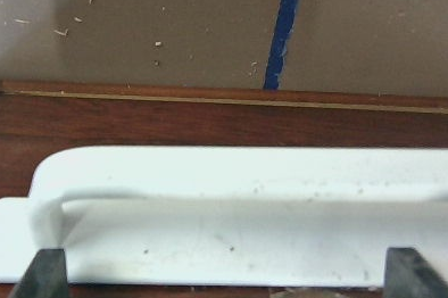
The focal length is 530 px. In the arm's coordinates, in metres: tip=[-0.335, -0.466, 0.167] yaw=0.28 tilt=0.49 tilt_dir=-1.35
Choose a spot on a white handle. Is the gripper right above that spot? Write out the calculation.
White handle: at (270, 176)
Going straight down, the gripper lands at: (223, 217)
Offset right in the image ≈ 0.013 m
Offset up in the image ≈ 0.026 m
Image right, in the arm's axes = (cos(yaw), sin(yaw)) = (cos(0.28), sin(0.28)) = (0.961, 0.276)
Image up, in the arm's axes = (-sin(yaw), cos(yaw)) = (-0.276, 0.961)
Move = offset right * image right + offset up * image up = 0.013 * (0.961, 0.276) + 0.026 * (-0.276, 0.961) = (0.005, 0.029) m
Goal = tip + move = (-0.335, -0.466) + (0.005, 0.029) = (-0.330, -0.437) m
Distance to move = sqrt(0.005^2 + 0.029^2) = 0.029 m
Lined up (within 0.02 m)? 0.029 >= 0.02, so no
